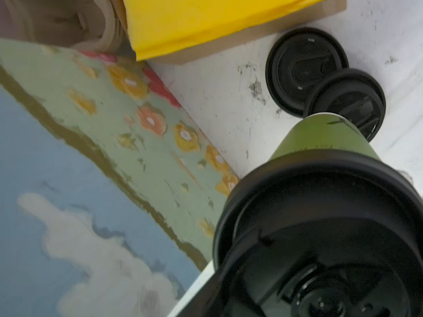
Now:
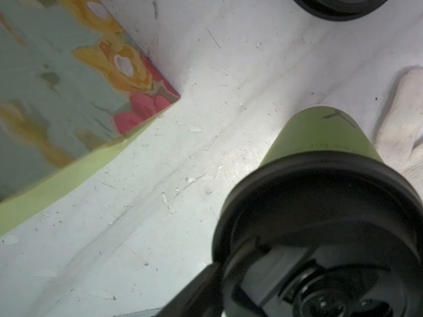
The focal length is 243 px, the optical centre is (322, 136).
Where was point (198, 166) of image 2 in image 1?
hidden
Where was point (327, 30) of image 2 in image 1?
hidden
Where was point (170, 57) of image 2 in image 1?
hidden
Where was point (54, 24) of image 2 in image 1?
[207, 175]
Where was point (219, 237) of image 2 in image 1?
on the gripper
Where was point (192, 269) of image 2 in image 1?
out of view
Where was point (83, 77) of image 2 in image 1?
[220, 199]
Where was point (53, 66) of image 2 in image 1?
[211, 197]
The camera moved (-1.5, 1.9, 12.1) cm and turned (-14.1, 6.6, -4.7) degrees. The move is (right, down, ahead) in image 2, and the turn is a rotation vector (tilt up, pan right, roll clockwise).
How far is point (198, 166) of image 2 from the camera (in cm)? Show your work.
Match in image 1: hidden, so can't triangulate
Estimated depth ≈ 20.6 cm
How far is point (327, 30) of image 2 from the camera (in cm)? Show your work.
Match in image 1: hidden, so can't triangulate
Estimated depth ≈ 16.6 cm
